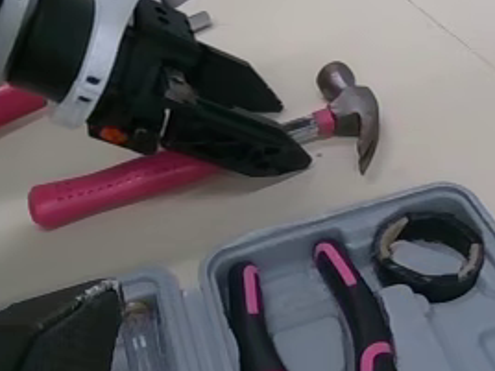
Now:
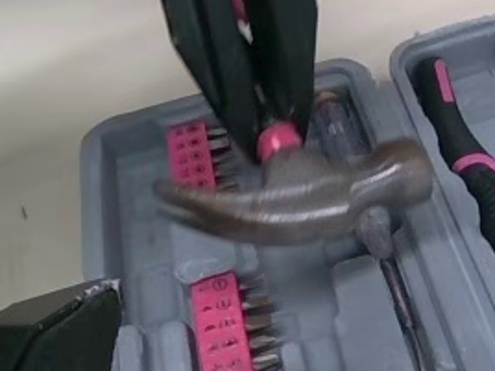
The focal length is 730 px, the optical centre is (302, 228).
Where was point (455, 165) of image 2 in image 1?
out of view
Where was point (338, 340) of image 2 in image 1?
out of view
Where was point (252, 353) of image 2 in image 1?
out of view
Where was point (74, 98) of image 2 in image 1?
out of view
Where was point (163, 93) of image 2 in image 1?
out of view
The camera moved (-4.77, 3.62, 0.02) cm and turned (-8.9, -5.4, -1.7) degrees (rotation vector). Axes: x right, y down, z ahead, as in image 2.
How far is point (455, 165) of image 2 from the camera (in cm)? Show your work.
Same point in image 1: out of view, so can't triangulate
Depth by eye ≈ 25.6 cm
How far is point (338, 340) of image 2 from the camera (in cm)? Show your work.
Same point in image 1: out of view, so can't triangulate
Depth by eye ≈ 22.3 cm
